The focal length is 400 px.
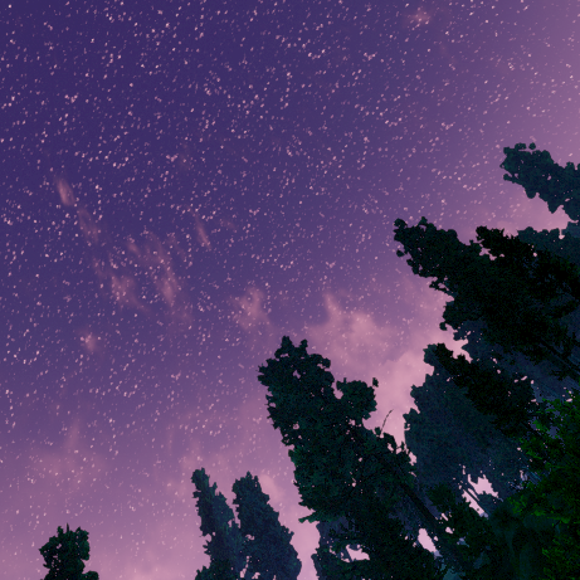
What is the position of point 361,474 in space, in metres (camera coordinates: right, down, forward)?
(13.78, 34.91, 78.81)

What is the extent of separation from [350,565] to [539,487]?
75687mm

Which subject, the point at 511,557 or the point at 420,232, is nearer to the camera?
the point at 511,557

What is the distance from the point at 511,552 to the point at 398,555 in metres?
32.7

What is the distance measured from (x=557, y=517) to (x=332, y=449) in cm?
7141

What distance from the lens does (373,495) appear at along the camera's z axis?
7723 centimetres

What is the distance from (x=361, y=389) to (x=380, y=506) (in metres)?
19.3

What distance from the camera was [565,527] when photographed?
33.6m

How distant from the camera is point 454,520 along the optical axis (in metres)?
57.8

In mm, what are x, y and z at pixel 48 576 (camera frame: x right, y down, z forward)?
(-43938, 52018, 76434)

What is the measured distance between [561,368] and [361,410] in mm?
37094

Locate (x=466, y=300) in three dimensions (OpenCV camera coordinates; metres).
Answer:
(28.17, 1.40, 64.40)

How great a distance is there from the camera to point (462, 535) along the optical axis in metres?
58.1

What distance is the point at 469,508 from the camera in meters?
61.7

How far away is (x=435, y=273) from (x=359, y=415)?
30155 millimetres

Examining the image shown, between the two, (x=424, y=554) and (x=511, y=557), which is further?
(x=424, y=554)

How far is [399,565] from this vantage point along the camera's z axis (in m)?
67.8

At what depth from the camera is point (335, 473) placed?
81928mm

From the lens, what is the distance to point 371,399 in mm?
79767

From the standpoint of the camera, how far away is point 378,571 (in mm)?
70302
